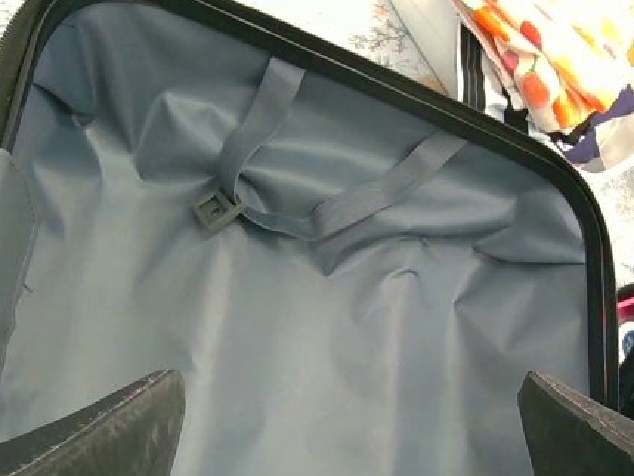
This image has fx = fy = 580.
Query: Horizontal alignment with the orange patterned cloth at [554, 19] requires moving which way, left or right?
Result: right
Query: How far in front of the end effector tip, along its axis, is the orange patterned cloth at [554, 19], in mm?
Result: 369
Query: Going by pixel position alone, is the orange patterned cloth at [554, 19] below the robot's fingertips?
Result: no
